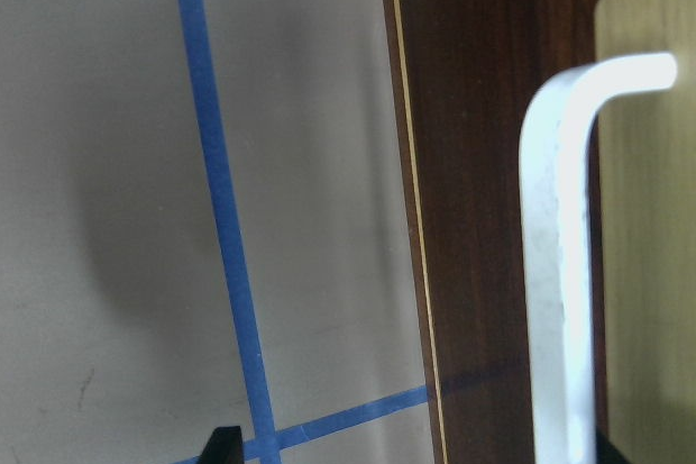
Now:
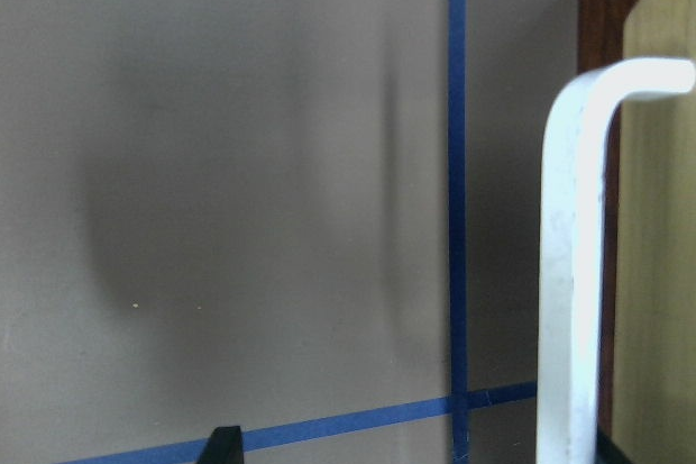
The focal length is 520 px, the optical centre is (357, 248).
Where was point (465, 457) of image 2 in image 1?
out of view
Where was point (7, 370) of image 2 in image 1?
out of view
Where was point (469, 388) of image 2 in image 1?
[276, 427]
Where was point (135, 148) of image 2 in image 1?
out of view
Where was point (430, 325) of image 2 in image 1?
[212, 366]
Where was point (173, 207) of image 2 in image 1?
out of view
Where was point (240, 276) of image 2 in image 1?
out of view
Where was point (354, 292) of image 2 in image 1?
[101, 344]
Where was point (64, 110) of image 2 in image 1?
out of view
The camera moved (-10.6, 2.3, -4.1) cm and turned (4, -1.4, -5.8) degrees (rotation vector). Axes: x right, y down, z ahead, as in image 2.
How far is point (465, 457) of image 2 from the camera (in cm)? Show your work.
In image 1: out of view, so can't triangulate
Depth ≈ 29.5 cm
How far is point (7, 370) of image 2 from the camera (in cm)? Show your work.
In image 1: out of view, so can't triangulate
Depth ≈ 21.3 cm
